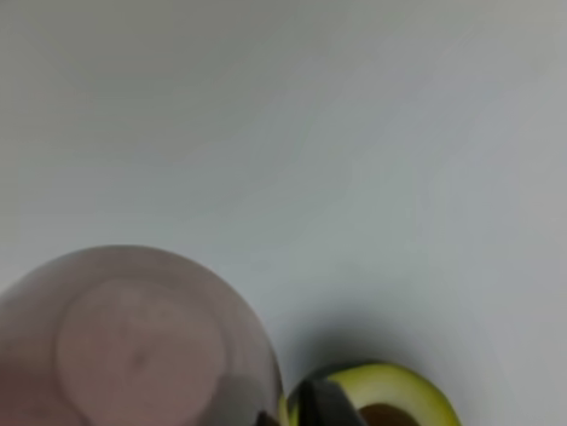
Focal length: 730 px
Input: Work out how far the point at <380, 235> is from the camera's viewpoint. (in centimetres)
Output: roughly 28.5 cm
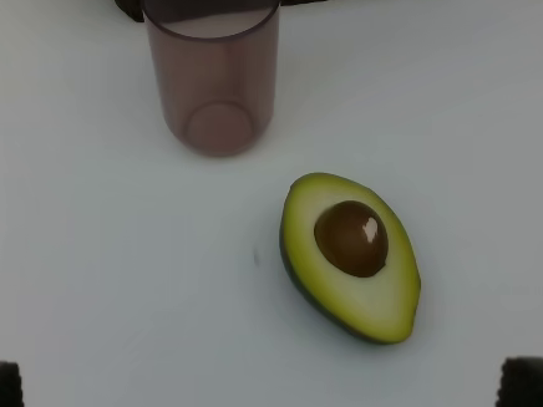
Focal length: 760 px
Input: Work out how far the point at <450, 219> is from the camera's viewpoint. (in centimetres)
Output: roughly 42.9 cm
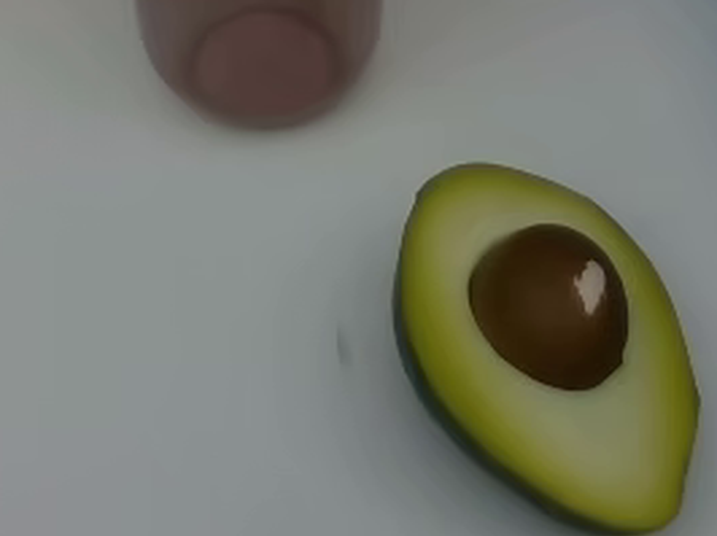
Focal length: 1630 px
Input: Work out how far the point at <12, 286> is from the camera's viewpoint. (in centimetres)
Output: roughly 39.4 cm
